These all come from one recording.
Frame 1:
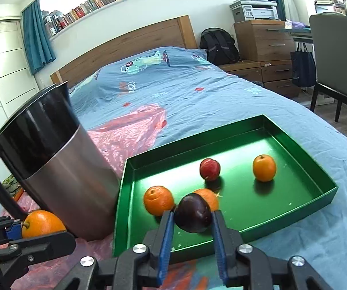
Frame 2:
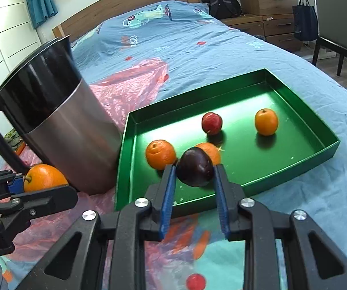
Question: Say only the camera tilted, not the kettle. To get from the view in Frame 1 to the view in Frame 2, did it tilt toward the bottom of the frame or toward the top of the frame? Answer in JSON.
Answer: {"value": "toward the bottom of the frame"}

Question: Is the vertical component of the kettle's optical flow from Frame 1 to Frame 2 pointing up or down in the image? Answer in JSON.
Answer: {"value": "up"}

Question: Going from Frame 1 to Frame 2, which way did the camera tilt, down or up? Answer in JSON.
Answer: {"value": "down"}

